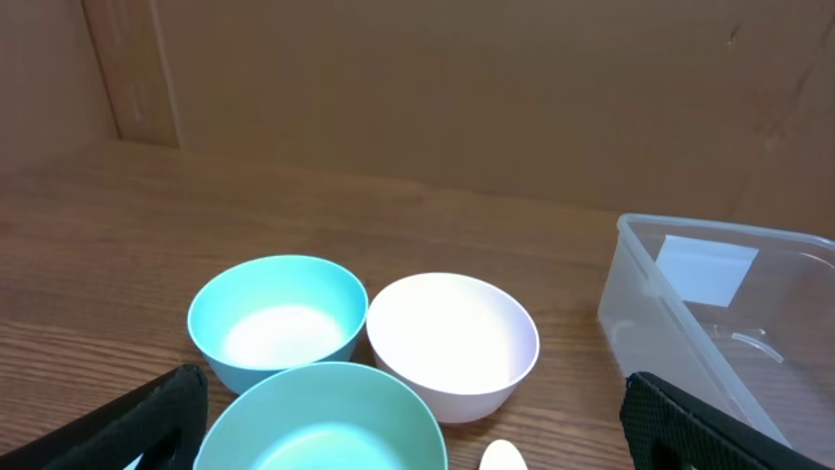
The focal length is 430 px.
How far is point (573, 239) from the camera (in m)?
0.519
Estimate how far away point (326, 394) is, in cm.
25.4
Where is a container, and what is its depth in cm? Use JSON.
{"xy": [332, 415], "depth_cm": 25.7}
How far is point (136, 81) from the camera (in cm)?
59.7
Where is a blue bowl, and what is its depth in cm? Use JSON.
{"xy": [277, 312], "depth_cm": 34.7}
